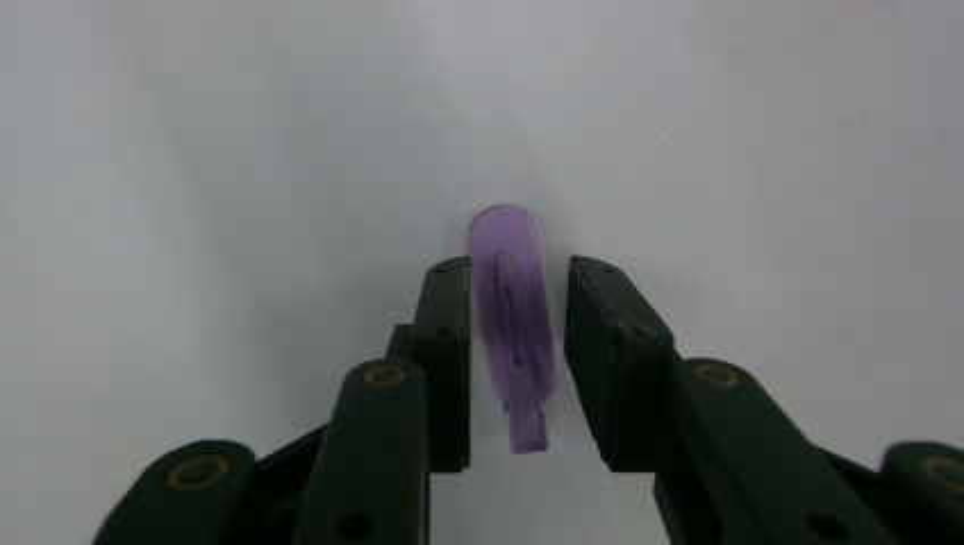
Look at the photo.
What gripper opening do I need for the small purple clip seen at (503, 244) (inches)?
0.5in.
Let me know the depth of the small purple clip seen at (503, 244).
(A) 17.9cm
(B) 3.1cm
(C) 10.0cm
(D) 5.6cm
C
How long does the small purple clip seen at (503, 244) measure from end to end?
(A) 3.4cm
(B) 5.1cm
B
